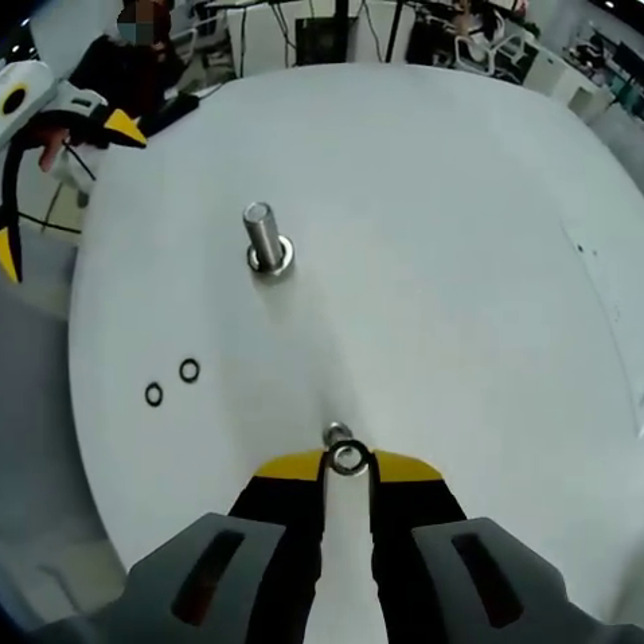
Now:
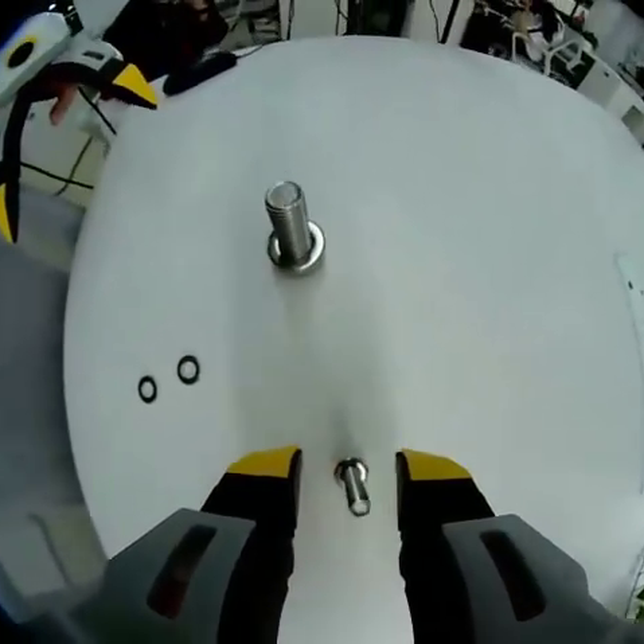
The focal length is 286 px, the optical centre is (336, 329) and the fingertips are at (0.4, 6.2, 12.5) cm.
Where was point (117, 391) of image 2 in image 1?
[126, 399]
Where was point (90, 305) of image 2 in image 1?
[92, 326]
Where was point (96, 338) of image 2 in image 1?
[100, 354]
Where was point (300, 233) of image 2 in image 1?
[273, 243]
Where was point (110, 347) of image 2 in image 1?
[115, 361]
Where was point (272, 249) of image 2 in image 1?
[250, 259]
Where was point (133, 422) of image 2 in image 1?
[142, 428]
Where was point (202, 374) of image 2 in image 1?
[201, 374]
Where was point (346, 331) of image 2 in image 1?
[320, 322]
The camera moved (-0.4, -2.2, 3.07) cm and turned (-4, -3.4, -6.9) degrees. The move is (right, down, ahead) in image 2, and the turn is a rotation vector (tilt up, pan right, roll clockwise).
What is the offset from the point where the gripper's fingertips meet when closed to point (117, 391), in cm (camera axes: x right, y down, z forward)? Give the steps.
Match in image 1: (126, 399)
Lens distortion: too large to triangulate
Estimated depth ≈ 16.5 cm
Right of the camera ≈ -16.5 cm
Down from the camera ≈ 4.7 cm
From the fingertips = (right, down, depth) - fingertips = (-16.5, 4.7, 16.5) - (0.4, 6.2, 12.5) = (-16.9, -1.5, 4.0) cm
Is that point where the fingertips would close? no
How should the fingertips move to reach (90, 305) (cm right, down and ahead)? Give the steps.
Match in image 1: (92, 326)
Lens distortion: significant, but it mostly cancels in the depth
Corrected for the turn = (92, 326) rotated by (4, 3.4, 6.9) degrees = (122, 279)
Parallax in x = 122 - 90 = 32 px
Pixels from centre = 122 - 336 = -214 px
Depth = (focal length * move right - pixels from centre * move ahead) / parallax = (286 * (-0.4) - (-214) * 3.07) / 32 = (-114.4 - (-656.98)) / 32 = 542.58 / 32 = 17.0 cm
Right of the camera ≈ -20.2 cm
Down from the camera ≈ -2.0 cm
From the fingertips = (right, down, depth) - fingertips = (-20.2, -2.0, 17.0) - (0.4, 6.2, 12.5) = (-20.6, -8.2, 4.5) cm
Is that point where the fingertips would close? no
